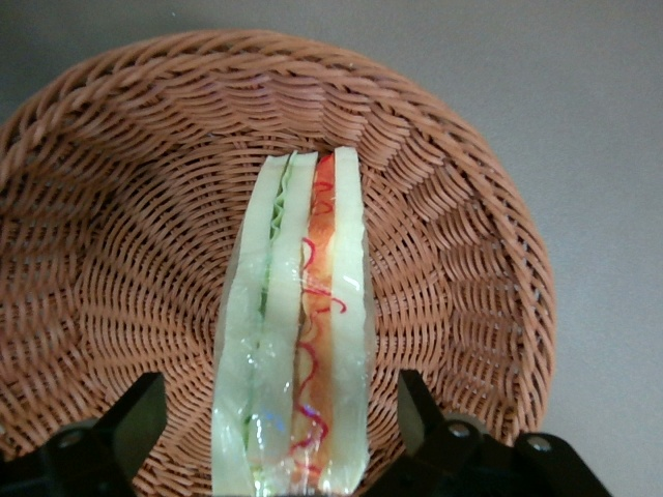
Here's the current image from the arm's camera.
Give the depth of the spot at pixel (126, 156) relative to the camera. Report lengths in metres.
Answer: The camera is 0.203 metres from the spot at pixel (126, 156).
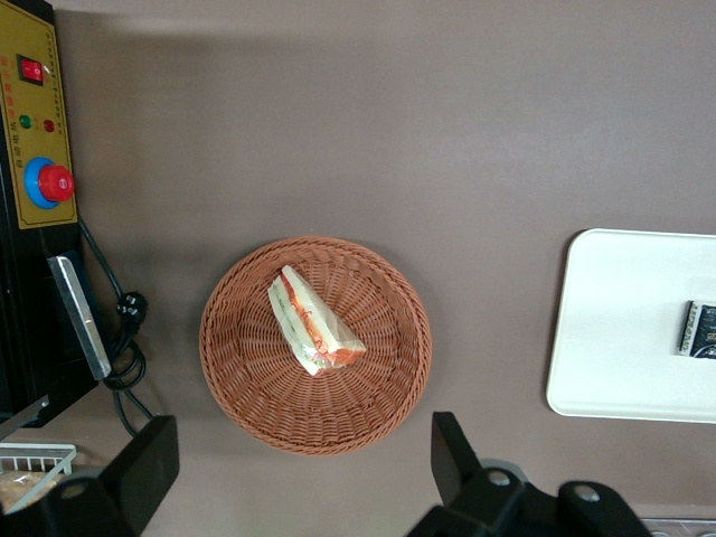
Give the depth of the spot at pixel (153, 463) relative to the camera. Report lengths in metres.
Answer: The camera is 0.124 metres from the spot at pixel (153, 463).
